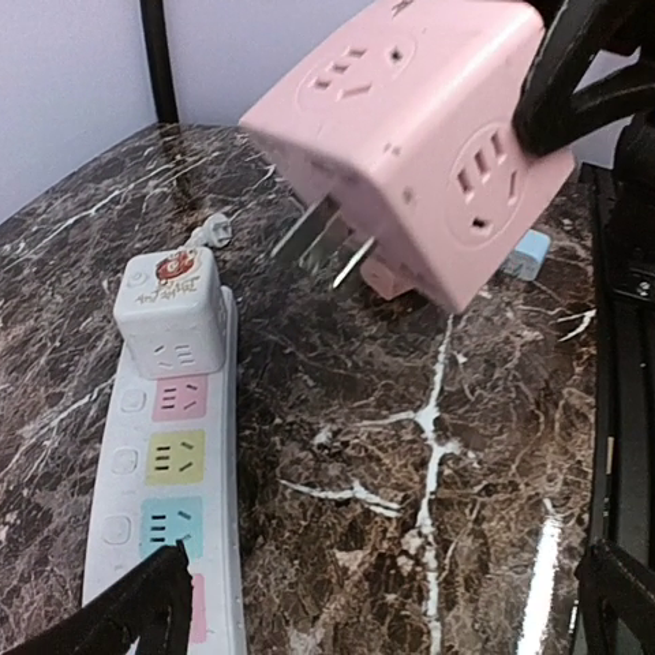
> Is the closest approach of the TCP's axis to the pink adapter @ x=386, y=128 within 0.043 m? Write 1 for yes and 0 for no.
0
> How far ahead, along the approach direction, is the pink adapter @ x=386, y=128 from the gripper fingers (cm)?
2.7 cm from the fingertips.
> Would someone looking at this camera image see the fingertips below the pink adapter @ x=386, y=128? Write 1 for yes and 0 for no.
1.
